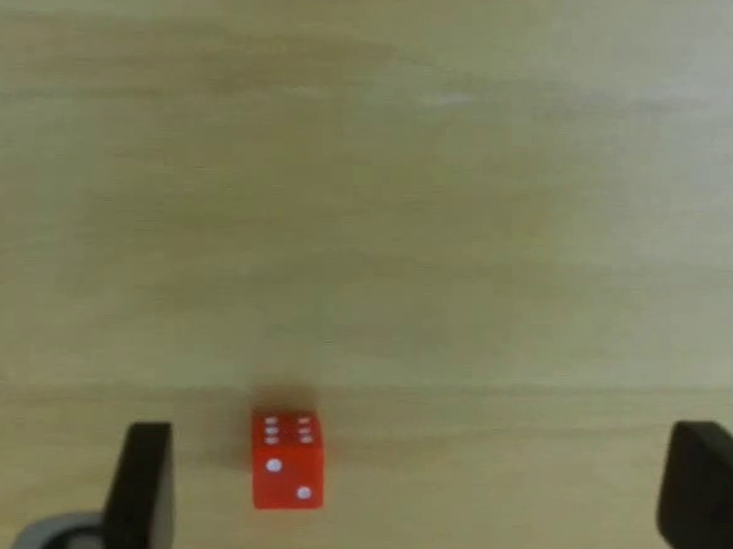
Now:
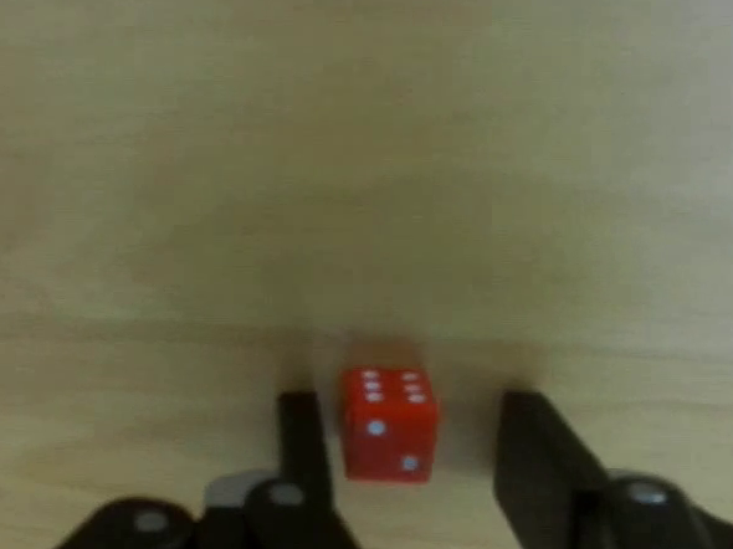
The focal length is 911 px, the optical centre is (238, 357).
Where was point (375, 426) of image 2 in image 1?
[273, 464]
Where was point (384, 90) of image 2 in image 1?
[261, 196]
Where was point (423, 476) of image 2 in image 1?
[317, 503]
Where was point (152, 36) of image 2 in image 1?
[73, 164]
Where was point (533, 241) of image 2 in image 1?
[394, 307]
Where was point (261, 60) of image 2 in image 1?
[161, 178]
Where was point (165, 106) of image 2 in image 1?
[88, 216]
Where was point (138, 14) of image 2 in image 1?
[61, 147]
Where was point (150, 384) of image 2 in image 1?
[92, 437]
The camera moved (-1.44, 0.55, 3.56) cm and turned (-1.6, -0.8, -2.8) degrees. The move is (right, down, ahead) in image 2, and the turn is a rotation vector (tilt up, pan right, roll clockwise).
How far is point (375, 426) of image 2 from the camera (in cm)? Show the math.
Same point in image 1: (273, 464)
Lens distortion: small
With the camera's turn undone = (273, 464) rotated by (1.6, 0.8, 2.8) degrees = (281, 440)
Shift in x = 281 - 375 = -94 px
Pixels from centre = 281 - 238 = 43 px
Depth = (focal length * move right - pixels from centre * move ahead) / shift = (911 * (-1.44) - 43 * 3.56) / (-94) = (-1311.84 - 153.08) / (-94) = -1464.92 / (-94) = 15.6 cm
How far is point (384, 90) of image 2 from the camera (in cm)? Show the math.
Same point in image 1: (261, 196)
Lens distortion: small
With the camera's turn undone = (261, 196) rotated by (1.6, 0.8, 2.8) degrees = (282, 171)
Shift in x = 282 - 384 = -102 px
Pixels from centre = 282 - 238 = 44 px
Depth = (focal length * move right - pixels from centre * move ahead) / shift = (911 * (-1.44) - 44 * 3.56) / (-102) = (-1311.84 - 156.64) / (-102) = -1468.48 / (-102) = 14.4 cm
